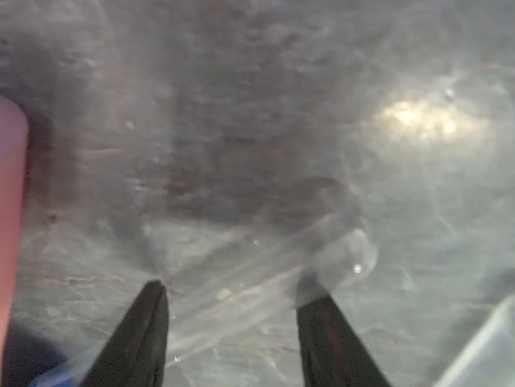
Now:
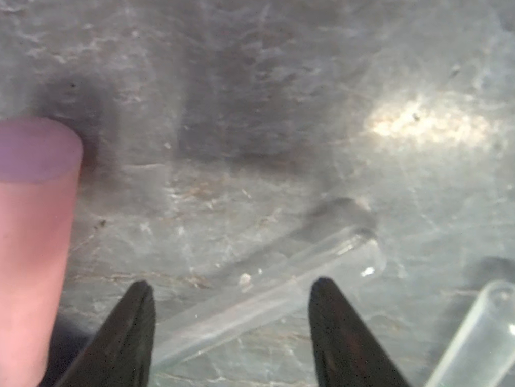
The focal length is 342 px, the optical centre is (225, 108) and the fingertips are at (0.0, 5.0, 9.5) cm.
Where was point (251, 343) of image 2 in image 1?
[228, 354]
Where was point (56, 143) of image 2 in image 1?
out of view
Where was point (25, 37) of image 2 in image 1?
out of view
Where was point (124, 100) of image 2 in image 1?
[72, 64]
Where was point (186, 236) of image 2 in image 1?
[154, 235]
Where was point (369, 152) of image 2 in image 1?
[383, 141]
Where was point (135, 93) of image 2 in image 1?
[87, 55]
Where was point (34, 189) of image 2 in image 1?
out of view
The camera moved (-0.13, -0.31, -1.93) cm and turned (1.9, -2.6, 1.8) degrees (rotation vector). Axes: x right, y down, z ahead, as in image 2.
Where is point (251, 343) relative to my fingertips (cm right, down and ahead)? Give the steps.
In image 1: (228, 354)
Lens distortion: small
With the camera's turn undone = (228, 354) rotated by (-1.9, 2.6, -1.8) degrees = (252, 372)
Parallax in y = 372 - 343 = 29 px
Pixels from centre = 372 - 108 = 264 px
Depth = (focal length · move down - pixels from centre · move ahead) / parallax = (342 · (-0.31) - 264 · (-1.93)) / 29 = (-106.02 - (-509.52)) / 29 = 403.5 / 29 = 13.9 cm
Right of the camera ≈ 1.1 cm
Down from the camera ≈ 9.0 cm
Offset = (right, down, depth) - fingertips = (1.1, 9.0, 13.9) - (0.0, 5.0, 9.5) = (1.1, 4.0, 4.4) cm
Between the fingers? no
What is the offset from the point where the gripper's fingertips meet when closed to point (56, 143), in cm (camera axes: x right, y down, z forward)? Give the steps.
In image 1: out of view, so can't triangulate
Depth by eye ≈ 8.9 cm
Right of the camera = (x - centre x) · depth / focal length = (56 - 225) · 8.9 / 342 = -4.4 cm
Down from the camera = (y - centre y) · depth / focal length = (143 - 108) · 8.9 / 342 = 0.9 cm
Offset = (right, down, depth) - fingertips = (-4.4, 0.9, 8.9) - (0.0, 5.0, 9.5) = (-4.4, -4.1, -0.6) cm
Between the fingers? no
